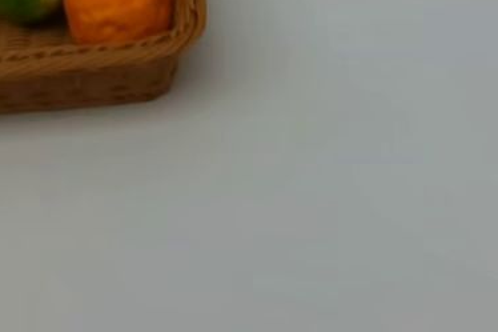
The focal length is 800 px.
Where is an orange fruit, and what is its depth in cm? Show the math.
Position in the image: (117, 2)
Edge pixels: (64, 0), (172, 0)
Apparent size = 172 - 64 = 108 px
Actual size ≈ 7.0 cm
Depth = focal length × actual size / apparent size = 800 × 7.0 / 108 = 51.9 cm
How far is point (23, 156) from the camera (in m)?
0.515
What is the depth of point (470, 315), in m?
0.420
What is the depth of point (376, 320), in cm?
42.1
